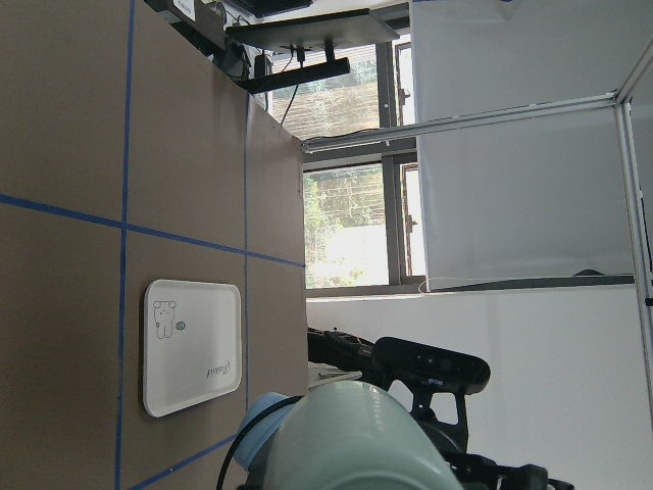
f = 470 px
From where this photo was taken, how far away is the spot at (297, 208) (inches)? ~57 inches
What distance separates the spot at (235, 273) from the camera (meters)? ~1.05 meters
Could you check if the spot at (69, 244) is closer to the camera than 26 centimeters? no
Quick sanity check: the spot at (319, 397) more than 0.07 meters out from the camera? yes
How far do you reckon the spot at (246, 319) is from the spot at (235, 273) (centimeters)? ~12 centimeters
